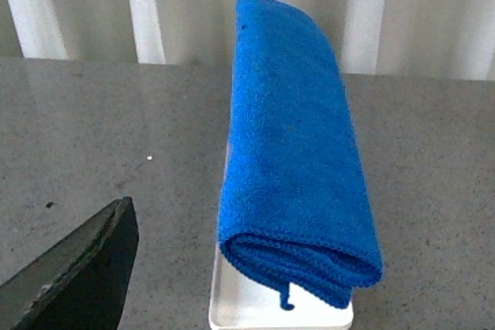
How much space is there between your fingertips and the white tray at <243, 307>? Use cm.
The fingertips are 33.3 cm from the white tray at <243, 307>.
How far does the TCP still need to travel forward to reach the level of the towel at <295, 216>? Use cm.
16.3 cm along the approach axis.
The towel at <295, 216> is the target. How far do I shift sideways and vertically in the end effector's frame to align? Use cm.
In the gripper frame, pointing the fingers straight at the towel at <295, 216> calls for a shift of 1.3 cm to the left and 14.2 cm down.
